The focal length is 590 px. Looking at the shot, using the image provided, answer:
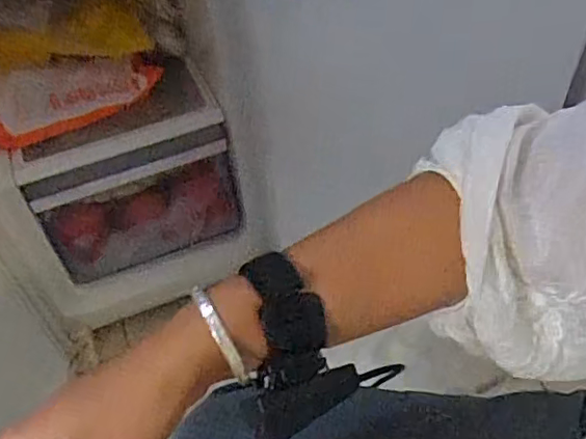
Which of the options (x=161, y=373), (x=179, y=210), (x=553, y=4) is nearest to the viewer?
(x=161, y=373)

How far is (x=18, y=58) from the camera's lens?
2.603ft

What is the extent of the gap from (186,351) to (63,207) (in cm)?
63.6

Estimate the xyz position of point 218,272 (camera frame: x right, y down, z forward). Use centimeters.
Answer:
(-13.8, 9.8, 109.1)

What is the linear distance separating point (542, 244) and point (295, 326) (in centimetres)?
14.1

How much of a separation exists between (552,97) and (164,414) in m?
0.72

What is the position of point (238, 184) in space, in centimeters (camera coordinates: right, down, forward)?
(-9.0, -5.8, 97.5)

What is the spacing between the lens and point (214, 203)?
0.99 m

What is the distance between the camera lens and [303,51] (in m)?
0.73

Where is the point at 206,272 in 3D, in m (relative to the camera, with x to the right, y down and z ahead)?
(-0.160, 0.097, 1.083)

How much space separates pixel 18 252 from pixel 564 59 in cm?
77.0

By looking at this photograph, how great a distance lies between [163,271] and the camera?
41.15 inches

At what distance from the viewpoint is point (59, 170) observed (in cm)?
82.3

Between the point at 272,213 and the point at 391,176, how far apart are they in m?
0.21

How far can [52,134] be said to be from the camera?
0.85m

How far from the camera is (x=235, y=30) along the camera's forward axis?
728 mm

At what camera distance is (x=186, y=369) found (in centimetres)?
31.9

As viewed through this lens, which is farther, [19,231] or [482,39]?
[19,231]

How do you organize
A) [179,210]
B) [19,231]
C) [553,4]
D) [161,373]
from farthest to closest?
1. [179,210]
2. [19,231]
3. [553,4]
4. [161,373]

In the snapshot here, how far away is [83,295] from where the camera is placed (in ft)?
3.28

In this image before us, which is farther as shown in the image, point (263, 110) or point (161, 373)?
point (263, 110)

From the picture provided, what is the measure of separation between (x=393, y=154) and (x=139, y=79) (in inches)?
15.97
